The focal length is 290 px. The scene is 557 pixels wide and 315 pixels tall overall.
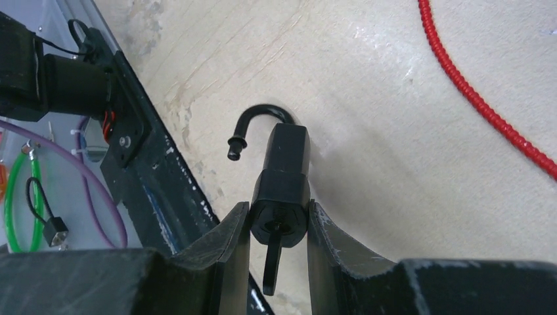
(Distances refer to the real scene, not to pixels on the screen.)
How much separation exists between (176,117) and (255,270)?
6.65 inches

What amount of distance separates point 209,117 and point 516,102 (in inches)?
8.66

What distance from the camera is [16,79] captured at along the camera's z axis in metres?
0.252

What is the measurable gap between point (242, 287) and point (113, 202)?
0.330 metres

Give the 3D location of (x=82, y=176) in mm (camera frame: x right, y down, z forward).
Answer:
(-279, 21, 392)

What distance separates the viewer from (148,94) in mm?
318

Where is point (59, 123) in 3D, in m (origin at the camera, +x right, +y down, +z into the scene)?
(-0.359, -0.060, 0.451)

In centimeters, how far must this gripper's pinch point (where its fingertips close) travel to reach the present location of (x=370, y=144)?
7.3

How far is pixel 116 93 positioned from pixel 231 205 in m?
0.212

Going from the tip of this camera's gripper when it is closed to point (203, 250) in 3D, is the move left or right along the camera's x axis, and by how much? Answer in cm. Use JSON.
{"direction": "left", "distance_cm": 2.1}

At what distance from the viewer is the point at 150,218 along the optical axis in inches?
11.97

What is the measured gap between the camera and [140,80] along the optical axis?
328mm

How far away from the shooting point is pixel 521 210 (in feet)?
0.445

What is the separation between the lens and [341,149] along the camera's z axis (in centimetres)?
18.8

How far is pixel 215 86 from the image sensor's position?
0.256 meters

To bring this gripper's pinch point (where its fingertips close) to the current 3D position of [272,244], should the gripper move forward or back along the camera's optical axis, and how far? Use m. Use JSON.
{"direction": "back", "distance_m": 0.022}

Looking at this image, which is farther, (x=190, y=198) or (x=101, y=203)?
(x=101, y=203)

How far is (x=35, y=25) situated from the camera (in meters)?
0.494

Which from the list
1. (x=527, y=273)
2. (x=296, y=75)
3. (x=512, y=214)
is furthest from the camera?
(x=296, y=75)

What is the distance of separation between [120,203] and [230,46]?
0.235 meters

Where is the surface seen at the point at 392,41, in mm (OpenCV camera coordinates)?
(65, -72, 169)

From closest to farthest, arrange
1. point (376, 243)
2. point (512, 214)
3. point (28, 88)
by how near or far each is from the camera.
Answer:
point (512, 214)
point (376, 243)
point (28, 88)

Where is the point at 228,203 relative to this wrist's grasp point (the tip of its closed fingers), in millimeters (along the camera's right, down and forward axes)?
(-46, 10, 100)

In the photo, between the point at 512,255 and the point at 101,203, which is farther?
the point at 101,203

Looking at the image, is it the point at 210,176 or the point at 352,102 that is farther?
the point at 210,176

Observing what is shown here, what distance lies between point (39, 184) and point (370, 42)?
540 mm

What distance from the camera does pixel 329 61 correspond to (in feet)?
0.632
